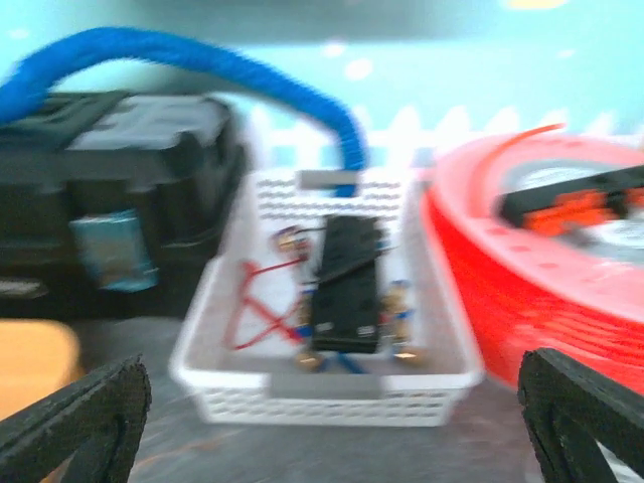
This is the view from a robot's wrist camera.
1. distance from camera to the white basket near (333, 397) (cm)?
25.4 centimeters
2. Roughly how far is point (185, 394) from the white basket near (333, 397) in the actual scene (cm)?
15.0 centimeters
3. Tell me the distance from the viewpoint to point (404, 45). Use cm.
41.3 centimeters
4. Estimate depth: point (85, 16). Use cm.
39.9 centimeters
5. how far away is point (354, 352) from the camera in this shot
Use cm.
35.1 centimeters
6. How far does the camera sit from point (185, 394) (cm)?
33.3 centimeters
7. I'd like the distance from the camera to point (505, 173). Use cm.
37.9 centimeters
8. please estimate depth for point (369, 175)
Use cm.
47.0 centimeters
